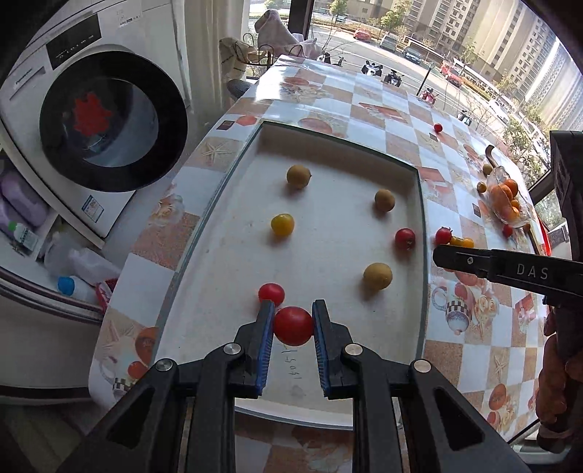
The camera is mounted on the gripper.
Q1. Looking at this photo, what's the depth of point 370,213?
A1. About 9.7 inches

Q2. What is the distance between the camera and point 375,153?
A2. About 9.9 inches

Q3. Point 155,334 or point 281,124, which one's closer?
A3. Point 155,334

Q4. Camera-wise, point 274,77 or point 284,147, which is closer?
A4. Point 284,147

